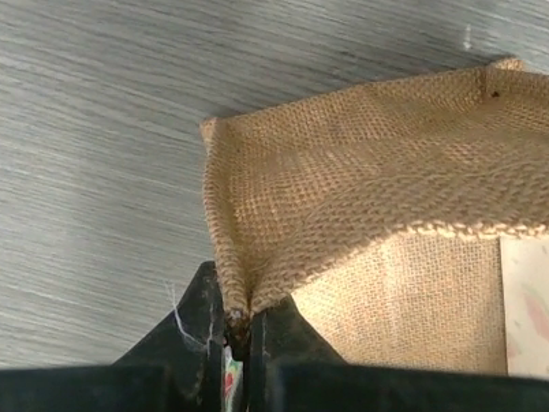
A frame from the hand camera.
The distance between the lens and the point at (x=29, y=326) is 282 mm.
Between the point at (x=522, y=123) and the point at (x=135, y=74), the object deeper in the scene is the point at (x=135, y=74).
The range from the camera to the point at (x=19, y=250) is 266 mm.
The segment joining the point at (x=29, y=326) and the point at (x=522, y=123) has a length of 256 mm.
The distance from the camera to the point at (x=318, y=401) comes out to 35 mm.
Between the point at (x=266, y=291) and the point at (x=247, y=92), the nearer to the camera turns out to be the point at (x=266, y=291).
